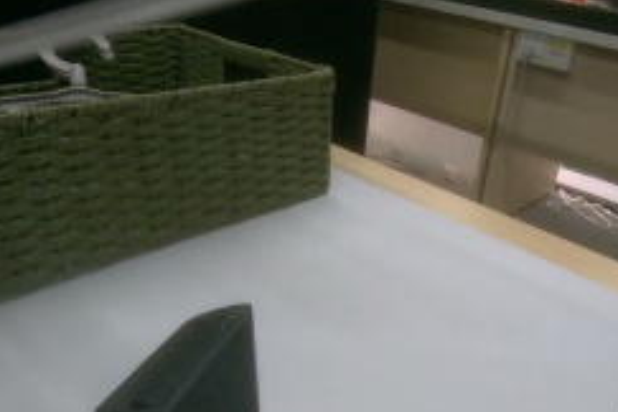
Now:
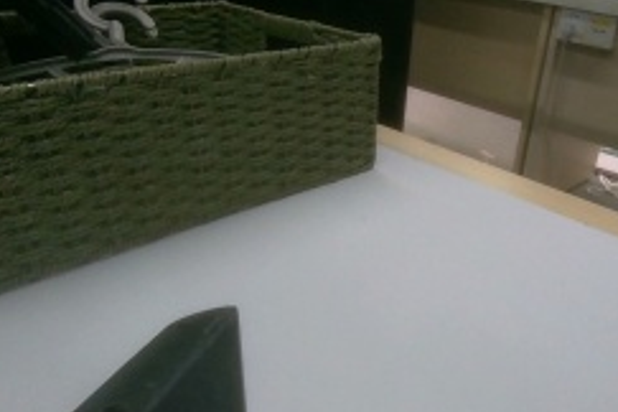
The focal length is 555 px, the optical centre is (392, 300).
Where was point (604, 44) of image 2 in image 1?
[561, 66]
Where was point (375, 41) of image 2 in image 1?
[328, 73]
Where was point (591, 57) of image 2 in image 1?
[549, 78]
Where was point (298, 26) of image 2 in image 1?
[255, 54]
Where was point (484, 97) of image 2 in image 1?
[447, 113]
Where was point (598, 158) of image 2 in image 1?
[558, 174]
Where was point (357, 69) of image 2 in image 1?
[310, 100]
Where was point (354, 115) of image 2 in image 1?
[308, 143]
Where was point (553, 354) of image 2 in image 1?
[487, 382]
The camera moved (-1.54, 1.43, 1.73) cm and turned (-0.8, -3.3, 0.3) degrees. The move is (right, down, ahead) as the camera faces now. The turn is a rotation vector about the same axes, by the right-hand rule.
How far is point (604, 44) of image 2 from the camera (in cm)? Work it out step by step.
Match in image 1: (561, 66)
Lens distortion: small
With the camera's turn undone = (561, 66) rotated by (0.8, 3.3, -0.3) degrees = (596, 51)
Parallax in x = 596 - 604 = -8 px, too small to triangulate
Depth by eye ≈ 158.3 cm
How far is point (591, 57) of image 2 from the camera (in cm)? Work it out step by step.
Match in image 1: (549, 78)
Lens distortion: small
With the camera's turn undone = (549, 78) rotated by (0.8, 3.3, -0.3) degrees = (584, 64)
Parallax in x = 584 - 591 = -7 px, too small to triangulate
Depth by eye ≈ 164.0 cm
